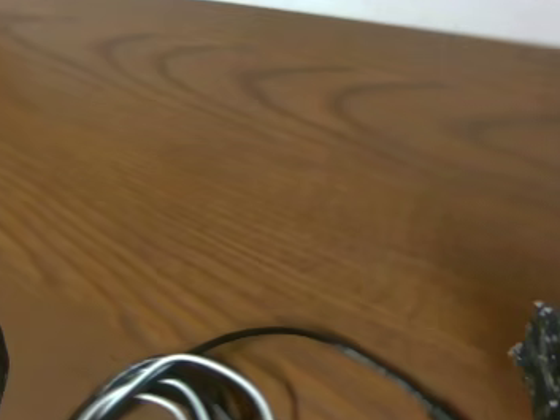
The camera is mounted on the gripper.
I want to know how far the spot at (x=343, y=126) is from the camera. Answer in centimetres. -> 42.2 centimetres
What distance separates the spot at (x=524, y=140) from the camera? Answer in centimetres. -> 37.5 centimetres
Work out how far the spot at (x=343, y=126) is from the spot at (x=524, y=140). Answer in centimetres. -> 13.3 centimetres
